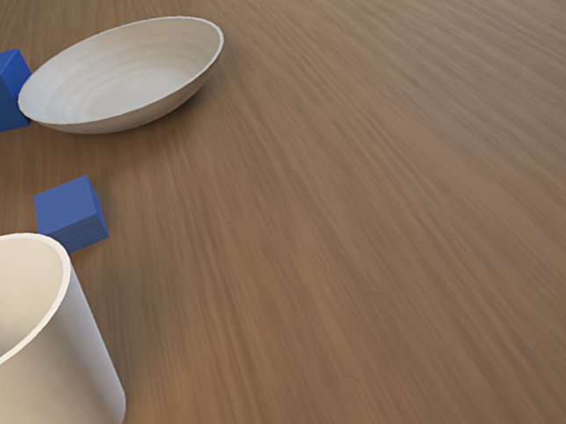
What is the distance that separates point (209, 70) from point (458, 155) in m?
0.217

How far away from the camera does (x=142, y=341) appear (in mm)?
319

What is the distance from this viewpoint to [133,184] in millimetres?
438

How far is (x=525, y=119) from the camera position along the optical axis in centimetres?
40.1

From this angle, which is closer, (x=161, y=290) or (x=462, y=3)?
(x=161, y=290)

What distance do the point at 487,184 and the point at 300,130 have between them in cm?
15.0

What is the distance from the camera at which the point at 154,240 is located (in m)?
0.382

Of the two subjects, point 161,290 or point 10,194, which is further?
point 10,194

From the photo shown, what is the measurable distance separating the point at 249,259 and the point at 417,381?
126 mm

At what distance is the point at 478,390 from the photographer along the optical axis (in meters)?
0.260

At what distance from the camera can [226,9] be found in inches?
26.39

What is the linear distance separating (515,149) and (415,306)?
0.471ft

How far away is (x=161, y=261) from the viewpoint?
36.6 cm

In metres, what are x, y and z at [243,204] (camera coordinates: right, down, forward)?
(-0.027, -0.005, 0.392)

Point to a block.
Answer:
[71,215]

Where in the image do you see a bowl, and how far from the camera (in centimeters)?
(123, 76), 57.7 centimeters

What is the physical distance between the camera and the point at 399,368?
0.906 ft

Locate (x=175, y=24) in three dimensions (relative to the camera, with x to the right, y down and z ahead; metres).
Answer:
(-0.108, -0.188, 0.575)

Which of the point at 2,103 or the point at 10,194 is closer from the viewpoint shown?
the point at 10,194
